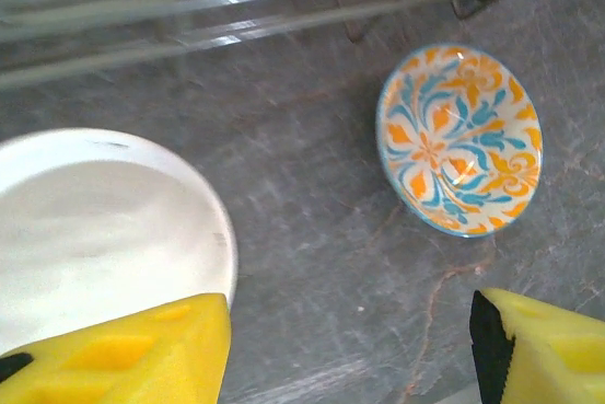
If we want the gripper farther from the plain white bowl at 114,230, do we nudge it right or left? Right.
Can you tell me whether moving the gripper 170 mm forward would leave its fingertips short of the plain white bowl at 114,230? No.
